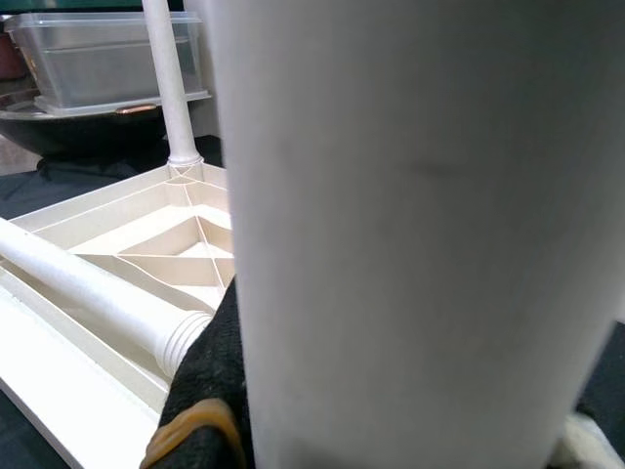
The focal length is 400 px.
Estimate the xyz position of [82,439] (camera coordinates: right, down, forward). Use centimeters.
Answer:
(-12.8, 11.6, 22.0)

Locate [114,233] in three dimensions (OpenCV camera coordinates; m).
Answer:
(-0.232, 0.005, 0.460)

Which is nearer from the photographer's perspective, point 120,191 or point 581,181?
point 581,181

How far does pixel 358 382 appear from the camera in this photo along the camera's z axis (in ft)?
0.179

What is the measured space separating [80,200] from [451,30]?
0.542 m

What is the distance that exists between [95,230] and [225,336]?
17.90 inches

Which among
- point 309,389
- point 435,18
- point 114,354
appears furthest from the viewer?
point 114,354

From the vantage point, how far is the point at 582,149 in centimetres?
4.2

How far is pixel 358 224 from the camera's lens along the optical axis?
4.6cm

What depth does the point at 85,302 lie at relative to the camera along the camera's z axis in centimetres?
29.2

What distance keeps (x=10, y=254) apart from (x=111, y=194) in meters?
0.176

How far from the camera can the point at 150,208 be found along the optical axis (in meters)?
0.505

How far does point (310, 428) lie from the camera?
0.199 feet

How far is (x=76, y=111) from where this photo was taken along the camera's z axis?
2.144ft

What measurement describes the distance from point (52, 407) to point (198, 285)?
13.9cm

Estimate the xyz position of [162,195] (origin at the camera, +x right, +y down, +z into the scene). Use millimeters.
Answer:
(-202, -44, 527)

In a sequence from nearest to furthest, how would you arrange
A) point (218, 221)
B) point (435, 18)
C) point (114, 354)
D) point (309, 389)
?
point (435, 18) < point (309, 389) < point (114, 354) < point (218, 221)

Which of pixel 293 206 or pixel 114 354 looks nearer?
pixel 293 206

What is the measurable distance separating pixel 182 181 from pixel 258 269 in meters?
0.530

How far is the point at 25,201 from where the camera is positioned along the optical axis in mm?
559

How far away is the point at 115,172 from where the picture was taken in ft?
2.128

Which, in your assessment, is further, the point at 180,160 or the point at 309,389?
the point at 180,160

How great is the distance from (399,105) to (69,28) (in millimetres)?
752
